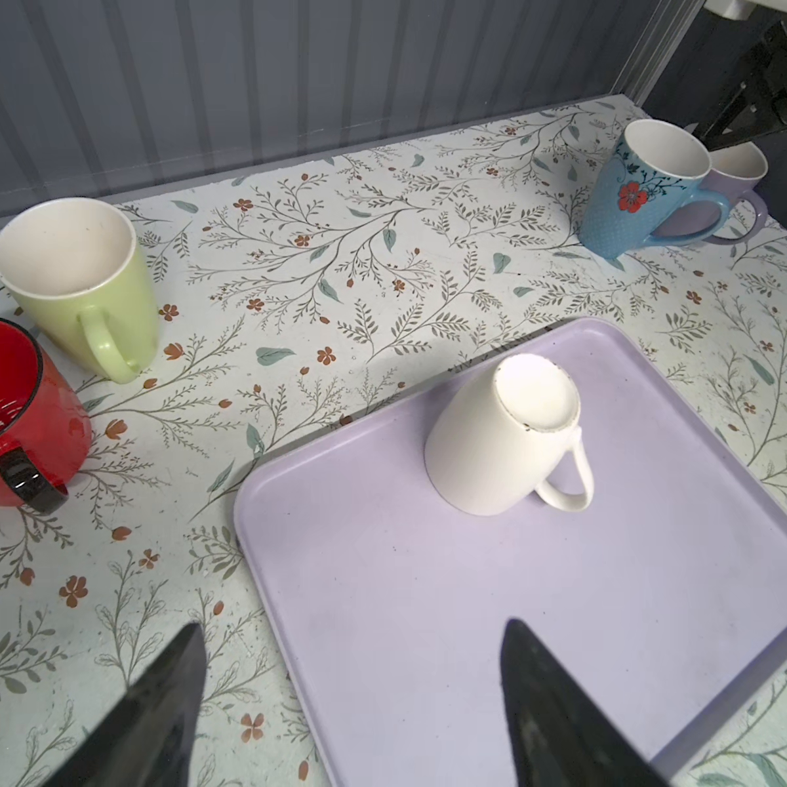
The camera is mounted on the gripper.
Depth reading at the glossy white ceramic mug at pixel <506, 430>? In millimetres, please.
249
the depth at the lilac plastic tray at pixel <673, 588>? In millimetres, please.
317
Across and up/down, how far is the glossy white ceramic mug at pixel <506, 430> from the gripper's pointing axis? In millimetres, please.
right: 90, then down: 41
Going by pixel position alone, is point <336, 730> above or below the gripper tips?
below
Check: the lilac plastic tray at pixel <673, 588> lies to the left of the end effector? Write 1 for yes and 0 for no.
0
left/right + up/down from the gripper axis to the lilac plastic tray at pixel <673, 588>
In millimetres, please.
right: 233, then down: 171
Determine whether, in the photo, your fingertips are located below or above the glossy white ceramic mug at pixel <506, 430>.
below
